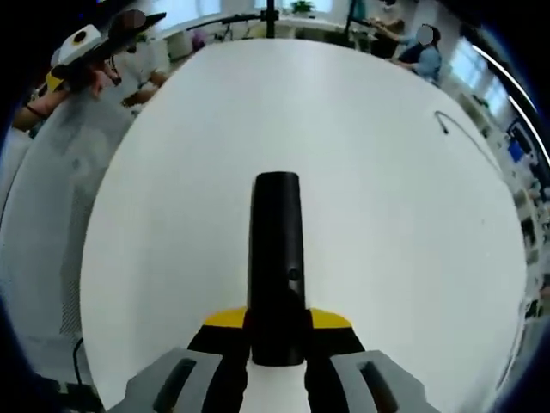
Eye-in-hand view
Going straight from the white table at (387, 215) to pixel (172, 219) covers 0.21m.
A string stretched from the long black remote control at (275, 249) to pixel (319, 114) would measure 0.19m.
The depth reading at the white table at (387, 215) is 0.16m.
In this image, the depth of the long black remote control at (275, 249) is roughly 0.13m.
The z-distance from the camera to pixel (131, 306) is 0.12m.
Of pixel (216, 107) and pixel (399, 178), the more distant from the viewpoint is pixel (216, 107).
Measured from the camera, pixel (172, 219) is 0.15m away.
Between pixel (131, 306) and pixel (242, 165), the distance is 0.18m.
